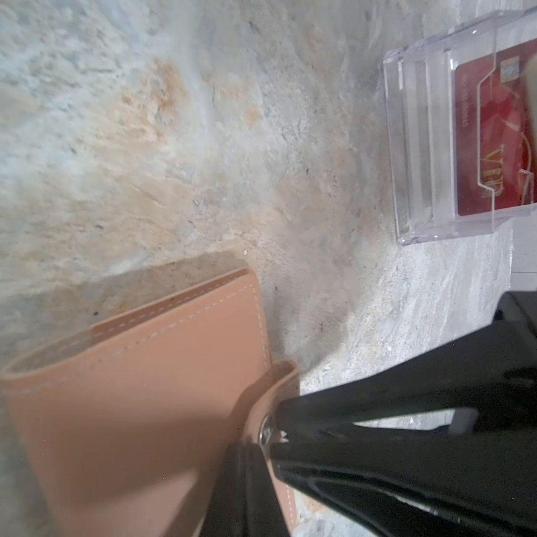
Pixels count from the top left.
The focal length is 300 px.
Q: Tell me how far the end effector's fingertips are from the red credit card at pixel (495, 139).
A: 20.5 cm
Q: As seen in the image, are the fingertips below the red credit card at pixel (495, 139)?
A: yes
